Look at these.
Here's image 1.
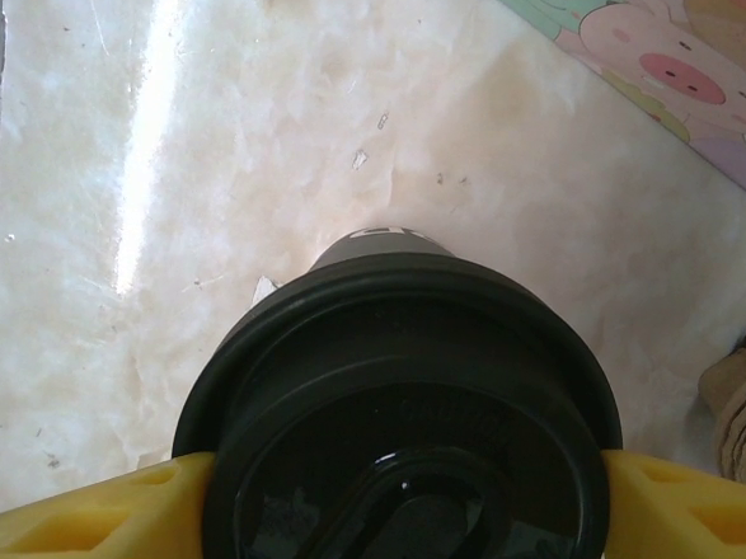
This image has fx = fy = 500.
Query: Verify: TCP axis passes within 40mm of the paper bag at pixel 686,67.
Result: No.
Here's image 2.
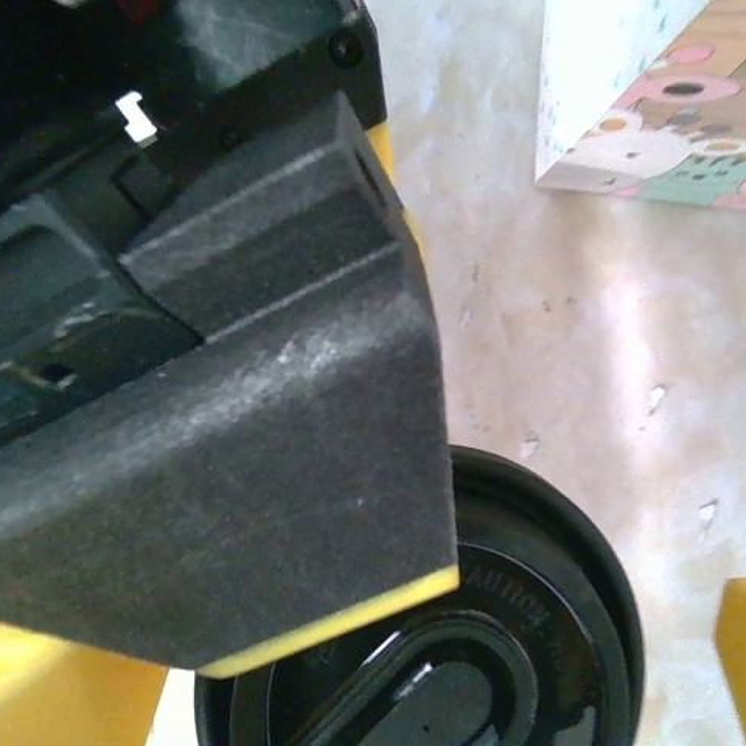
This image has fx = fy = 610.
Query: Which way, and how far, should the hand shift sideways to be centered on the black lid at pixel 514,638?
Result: Close to 13mm to the right.
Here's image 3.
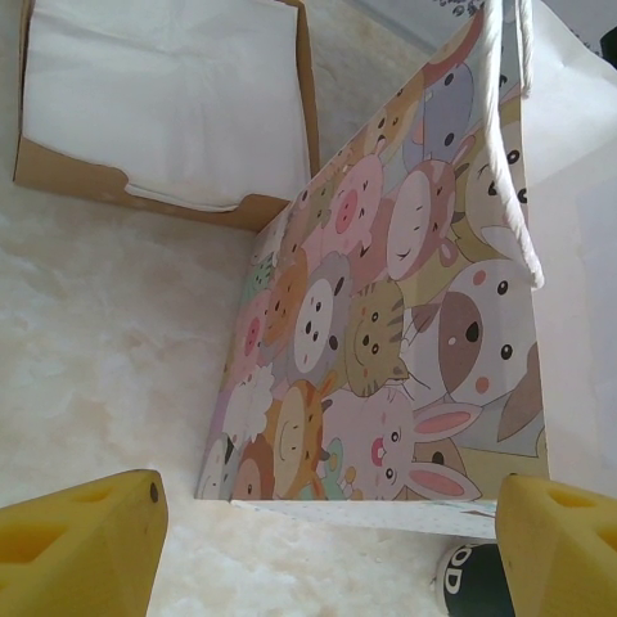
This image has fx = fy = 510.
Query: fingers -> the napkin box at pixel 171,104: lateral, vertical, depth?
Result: 115mm to the left, 48mm up and 318mm forward in the gripper frame.
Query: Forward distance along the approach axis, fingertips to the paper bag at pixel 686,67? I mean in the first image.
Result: 83mm.
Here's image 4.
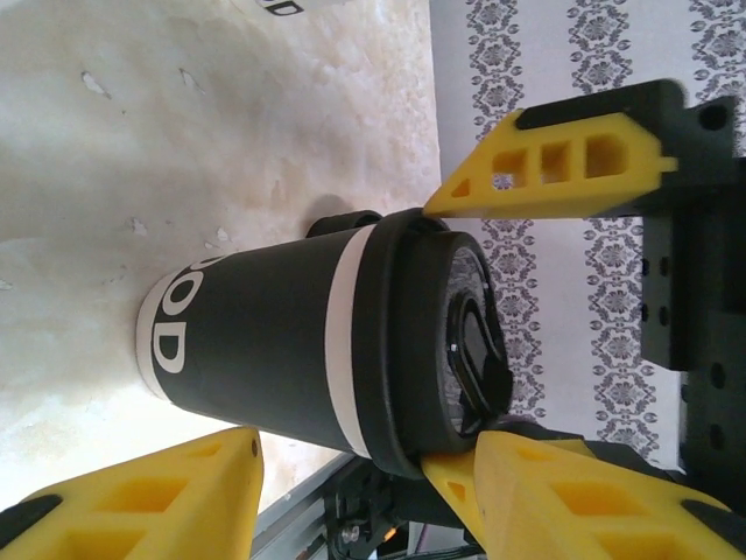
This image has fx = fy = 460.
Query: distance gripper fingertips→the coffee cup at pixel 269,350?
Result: 54mm.
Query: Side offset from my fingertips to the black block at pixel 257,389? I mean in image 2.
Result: Estimate: 16mm to the left.
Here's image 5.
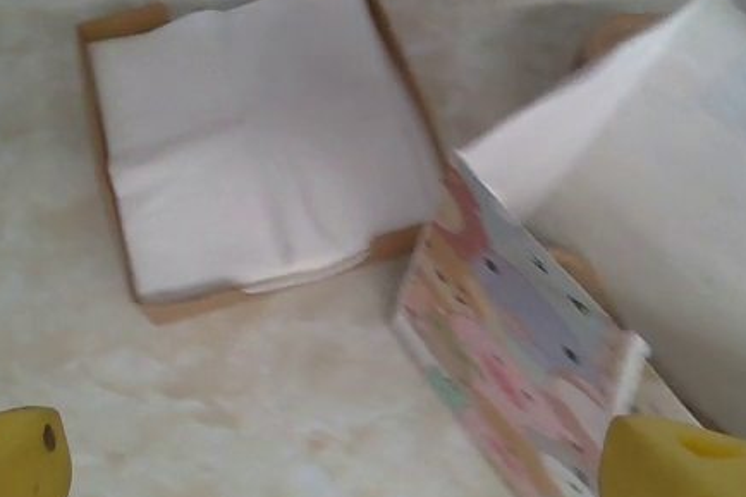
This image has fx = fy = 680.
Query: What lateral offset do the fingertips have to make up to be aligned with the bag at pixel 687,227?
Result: Roughly 160mm to the right for the bag at pixel 687,227.
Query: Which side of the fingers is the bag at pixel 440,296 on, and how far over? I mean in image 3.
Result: Close to 39mm to the right.
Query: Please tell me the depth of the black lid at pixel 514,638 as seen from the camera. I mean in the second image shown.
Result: The black lid at pixel 514,638 sits about 114mm away.
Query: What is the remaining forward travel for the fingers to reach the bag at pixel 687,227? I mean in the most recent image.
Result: Roughly 202mm ahead of the tips.
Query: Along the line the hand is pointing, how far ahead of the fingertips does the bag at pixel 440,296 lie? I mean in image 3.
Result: Close to 99mm.
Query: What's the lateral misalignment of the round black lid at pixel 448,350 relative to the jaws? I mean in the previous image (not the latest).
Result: Should be 23mm to the right.
